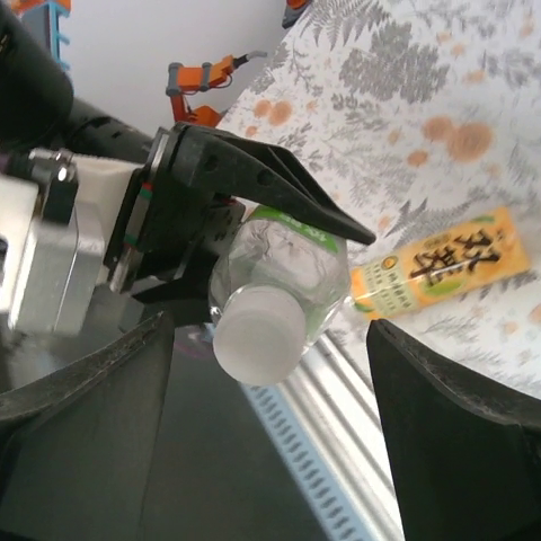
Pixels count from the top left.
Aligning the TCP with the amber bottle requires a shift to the right.
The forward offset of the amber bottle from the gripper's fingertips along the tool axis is 17.9 cm.
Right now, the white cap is 0.6 cm from the gripper tips.
